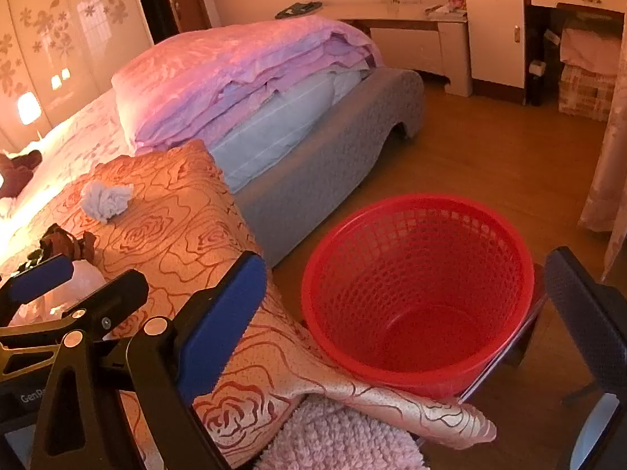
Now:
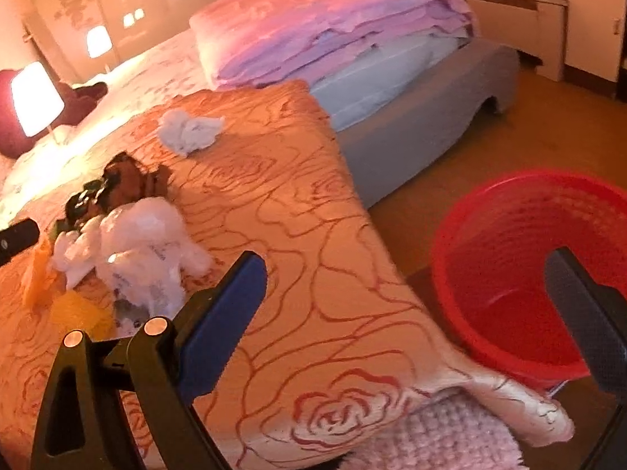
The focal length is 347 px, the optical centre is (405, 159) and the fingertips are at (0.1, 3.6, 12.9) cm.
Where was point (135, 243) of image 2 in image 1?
[69, 299]
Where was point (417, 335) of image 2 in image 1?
[273, 352]
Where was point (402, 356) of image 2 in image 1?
[262, 369]
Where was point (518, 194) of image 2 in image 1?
[383, 223]
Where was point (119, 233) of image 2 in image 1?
[57, 293]
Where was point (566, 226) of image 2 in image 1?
[439, 245]
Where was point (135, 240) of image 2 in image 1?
[69, 296]
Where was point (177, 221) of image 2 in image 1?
[99, 279]
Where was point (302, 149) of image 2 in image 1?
[192, 207]
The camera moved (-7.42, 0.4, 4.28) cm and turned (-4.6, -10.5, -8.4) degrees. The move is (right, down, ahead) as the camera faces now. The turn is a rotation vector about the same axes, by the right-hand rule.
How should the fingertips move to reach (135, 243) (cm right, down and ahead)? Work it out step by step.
Same point in image 1: (69, 299)
Lens distortion: too large to triangulate
Depth ≈ 18.2 cm
Right of the camera ≈ -18.9 cm
Down from the camera ≈ 5.9 cm
Offset = (right, down, depth) - fingertips = (-18.9, 5.9, 18.2) - (0.1, 3.6, 12.9) = (-19.0, 2.3, 5.3) cm
Would the fingertips close on that exact spot? no
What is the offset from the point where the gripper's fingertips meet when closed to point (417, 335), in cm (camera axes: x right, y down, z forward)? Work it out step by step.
Same point in image 1: (273, 352)
Lens distortion: too large to triangulate
Depth ≈ 17.4 cm
Right of the camera ≈ 0.6 cm
Down from the camera ≈ 9.7 cm
Offset = (right, down, depth) - fingertips = (0.6, 9.7, 17.4) - (0.1, 3.6, 12.9) = (0.5, 6.1, 4.5) cm
Would the fingertips close on that exact spot? no
